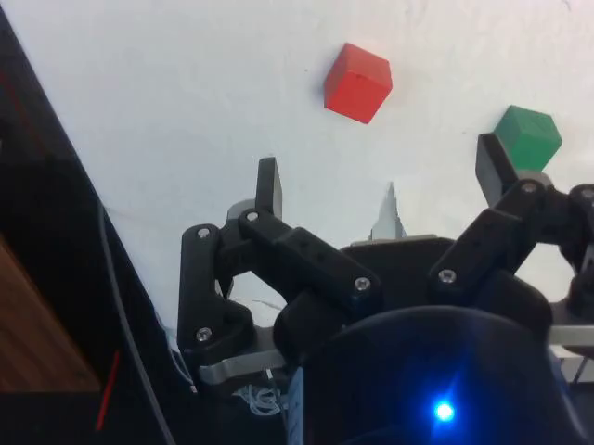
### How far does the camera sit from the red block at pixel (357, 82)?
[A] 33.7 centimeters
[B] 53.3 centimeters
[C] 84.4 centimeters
[B]

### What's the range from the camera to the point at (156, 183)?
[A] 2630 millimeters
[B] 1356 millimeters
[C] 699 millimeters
[C]

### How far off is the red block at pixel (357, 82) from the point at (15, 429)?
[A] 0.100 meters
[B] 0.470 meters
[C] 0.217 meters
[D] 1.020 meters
[D]

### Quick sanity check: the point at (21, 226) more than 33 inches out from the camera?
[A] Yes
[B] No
[A]

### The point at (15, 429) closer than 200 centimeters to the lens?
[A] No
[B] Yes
[B]

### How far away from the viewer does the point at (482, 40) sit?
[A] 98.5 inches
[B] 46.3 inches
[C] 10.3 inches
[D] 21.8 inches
[D]

